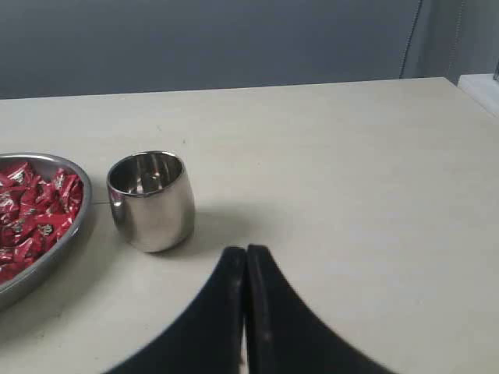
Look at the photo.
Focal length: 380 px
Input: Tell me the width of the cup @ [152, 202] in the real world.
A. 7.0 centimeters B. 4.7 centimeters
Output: A.
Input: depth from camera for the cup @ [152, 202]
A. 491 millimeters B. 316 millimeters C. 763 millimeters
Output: B.
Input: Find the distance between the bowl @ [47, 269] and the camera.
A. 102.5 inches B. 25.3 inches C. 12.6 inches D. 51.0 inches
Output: C.
